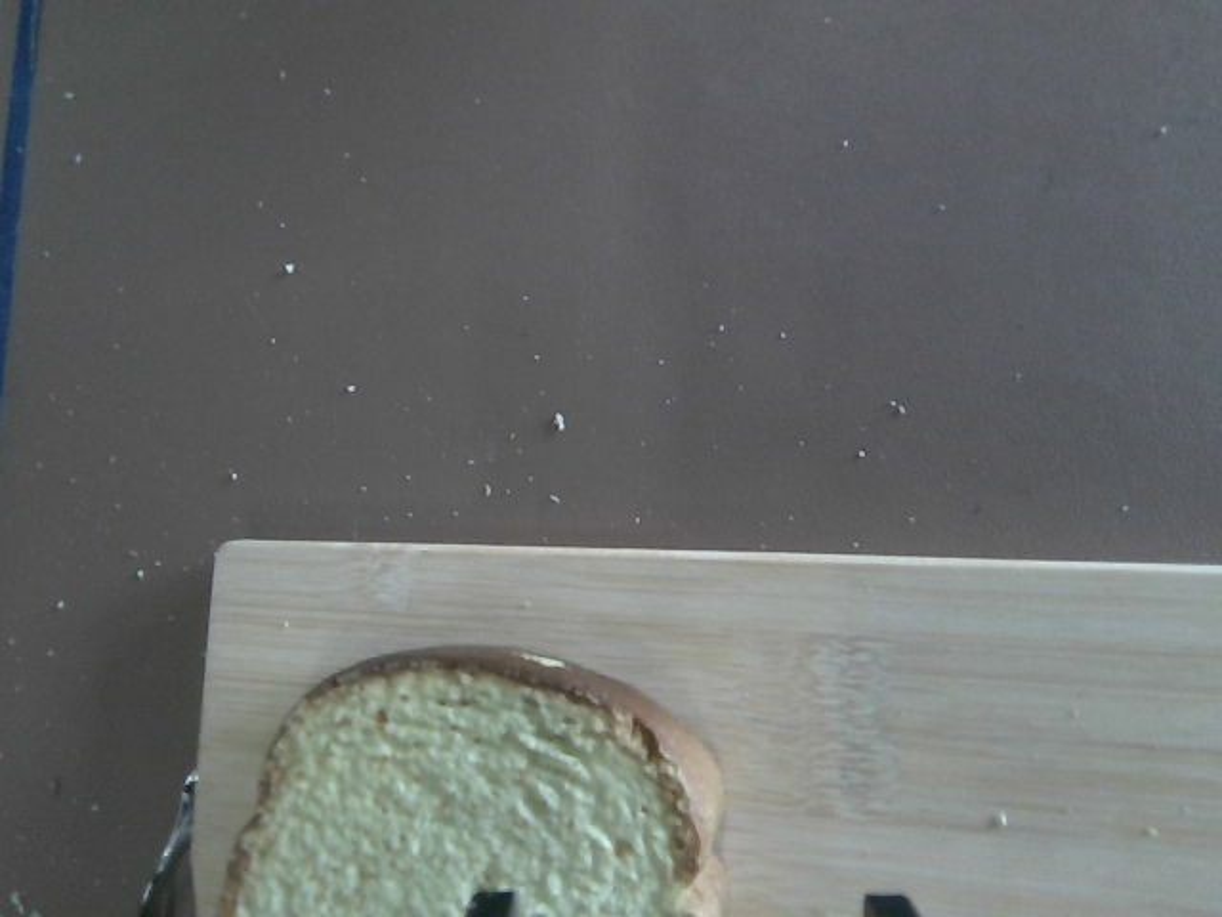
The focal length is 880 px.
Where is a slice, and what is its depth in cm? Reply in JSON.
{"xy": [443, 774], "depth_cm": 19.3}
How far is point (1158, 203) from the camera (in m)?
0.203
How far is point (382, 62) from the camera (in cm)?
26.4
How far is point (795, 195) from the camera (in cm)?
22.6
